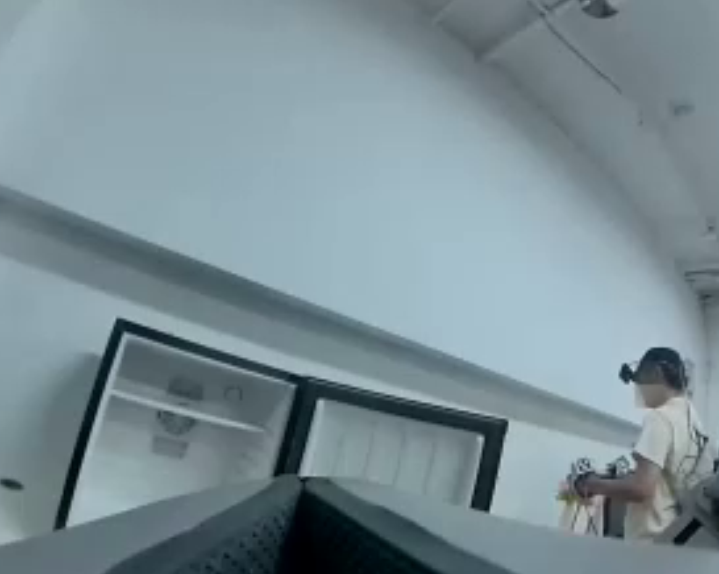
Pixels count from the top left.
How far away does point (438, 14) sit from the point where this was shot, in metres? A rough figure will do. Roughly 1.83 m from the viewpoint.
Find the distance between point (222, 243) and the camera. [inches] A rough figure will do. The depth is 42 in.
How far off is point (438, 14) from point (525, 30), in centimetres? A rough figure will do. 45 cm
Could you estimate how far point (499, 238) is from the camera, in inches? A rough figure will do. 72 in from the camera.
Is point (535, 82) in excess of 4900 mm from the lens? no
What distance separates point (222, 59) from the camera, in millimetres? Roughly 1152 mm from the viewpoint.
